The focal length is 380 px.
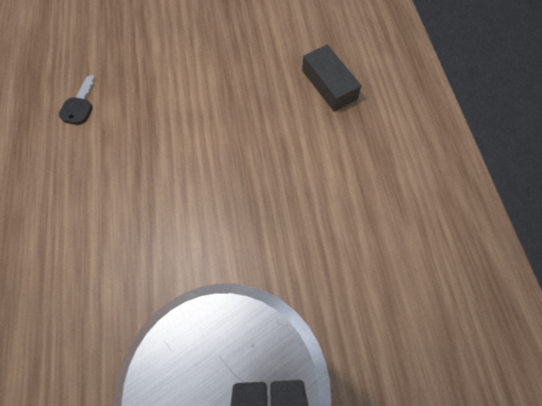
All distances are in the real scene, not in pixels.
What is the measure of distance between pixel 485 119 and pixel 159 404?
4.631ft

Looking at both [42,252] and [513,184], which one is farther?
[513,184]

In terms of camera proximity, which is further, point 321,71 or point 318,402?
point 321,71

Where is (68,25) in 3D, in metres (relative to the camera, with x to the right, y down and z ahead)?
(-0.177, -0.156, 0.336)

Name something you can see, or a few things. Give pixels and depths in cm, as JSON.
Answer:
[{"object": "key", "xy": [78, 104], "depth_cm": 29.8}, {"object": "can", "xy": [220, 349], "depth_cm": 11.7}, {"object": "block", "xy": [330, 77], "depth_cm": 28.5}]

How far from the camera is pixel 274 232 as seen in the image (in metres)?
0.26

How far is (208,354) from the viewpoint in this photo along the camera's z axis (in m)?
0.12

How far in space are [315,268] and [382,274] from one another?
43 millimetres

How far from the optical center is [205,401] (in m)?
0.11

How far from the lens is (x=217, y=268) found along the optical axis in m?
0.25

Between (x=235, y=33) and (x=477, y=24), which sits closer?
(x=235, y=33)

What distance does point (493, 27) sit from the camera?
1415 millimetres

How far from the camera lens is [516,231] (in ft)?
3.67

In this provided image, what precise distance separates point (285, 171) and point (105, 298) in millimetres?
147

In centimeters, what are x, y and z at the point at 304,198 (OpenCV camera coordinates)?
(2.3, -0.3, 26.7)

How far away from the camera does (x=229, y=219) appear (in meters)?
0.26

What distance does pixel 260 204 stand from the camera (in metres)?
0.27

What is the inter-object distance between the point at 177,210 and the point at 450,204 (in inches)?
7.42
